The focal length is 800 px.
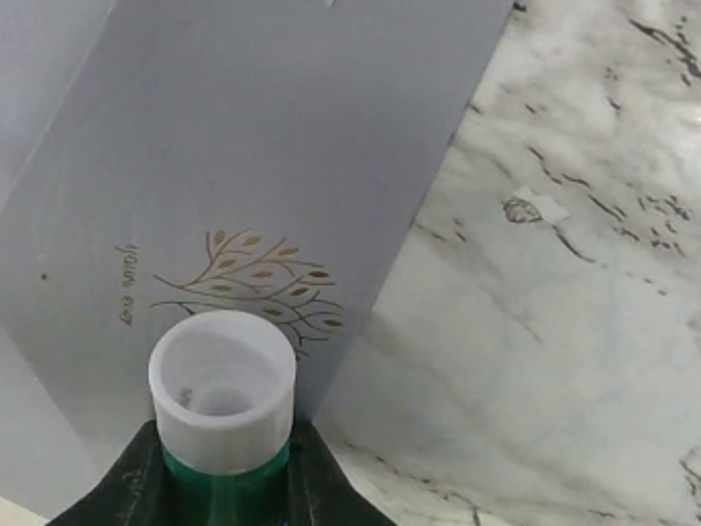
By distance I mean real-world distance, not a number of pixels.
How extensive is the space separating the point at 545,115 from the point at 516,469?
0.216 feet

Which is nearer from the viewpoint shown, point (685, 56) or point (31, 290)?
point (685, 56)

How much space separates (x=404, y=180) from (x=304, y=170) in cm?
1.4

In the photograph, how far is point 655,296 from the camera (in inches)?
4.28

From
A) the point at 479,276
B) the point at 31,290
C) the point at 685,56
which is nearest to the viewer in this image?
the point at 685,56

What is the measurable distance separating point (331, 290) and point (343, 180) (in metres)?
0.020

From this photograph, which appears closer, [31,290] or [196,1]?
[196,1]

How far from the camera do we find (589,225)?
105mm

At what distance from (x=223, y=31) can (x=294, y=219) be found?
1.12 inches

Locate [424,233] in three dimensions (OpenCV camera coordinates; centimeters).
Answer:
(1.0, -0.4, 11.2)

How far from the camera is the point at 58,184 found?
0.409 feet

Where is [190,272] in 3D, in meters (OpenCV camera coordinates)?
(-0.026, 0.001, 0.129)

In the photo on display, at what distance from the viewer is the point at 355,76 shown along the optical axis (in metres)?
0.101

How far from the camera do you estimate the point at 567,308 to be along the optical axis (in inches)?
4.48

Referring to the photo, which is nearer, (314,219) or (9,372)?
(314,219)

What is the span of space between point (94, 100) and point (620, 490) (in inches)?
4.05

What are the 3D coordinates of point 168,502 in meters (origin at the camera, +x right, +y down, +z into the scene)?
(-0.028, 0.037, 0.119)

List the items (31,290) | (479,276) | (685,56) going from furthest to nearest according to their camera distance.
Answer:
(31,290), (479,276), (685,56)

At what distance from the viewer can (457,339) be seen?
0.122m

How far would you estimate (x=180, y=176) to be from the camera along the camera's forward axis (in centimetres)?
11.7

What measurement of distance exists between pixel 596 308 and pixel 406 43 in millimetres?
45

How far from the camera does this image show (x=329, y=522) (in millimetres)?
94

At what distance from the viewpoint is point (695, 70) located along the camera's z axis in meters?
0.090
